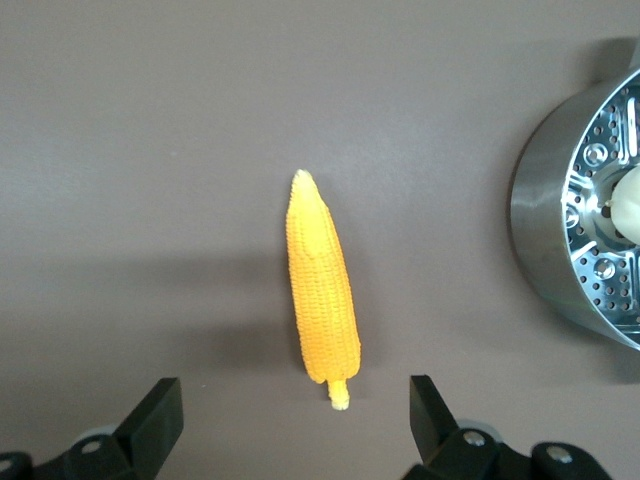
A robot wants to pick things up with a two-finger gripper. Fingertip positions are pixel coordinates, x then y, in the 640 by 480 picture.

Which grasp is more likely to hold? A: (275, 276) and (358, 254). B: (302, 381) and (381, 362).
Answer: A

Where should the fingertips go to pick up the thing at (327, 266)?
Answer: [[282, 298], [361, 284]]

